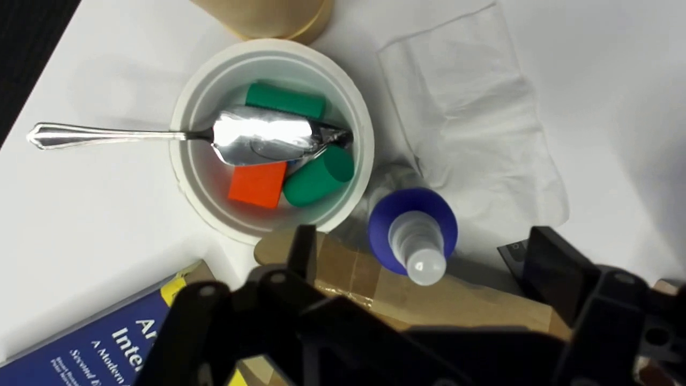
What distance is there between the white bowl at pixel 366,134 and point 101,349? Report lengths in centimeters.
=> It's about 30.1 centimeters.
I need to know: is the white bowl at pixel 366,134 over 63 centimeters from the camera? (Y/N)
=> N
At what distance from the camera does point 635,178 appear? Report lengths in centimeters.
=> It's roughly 34.5 centimeters from the lens.
Give me the depth of point 662,19. Report lengths in centimeters.
=> Close to 31.9 centimeters.
Estimate, in the real 3D scene, the distance from point 142,276 to point 326,49. Report lengths in centimeters.
=> It comes to 27.6 centimeters.
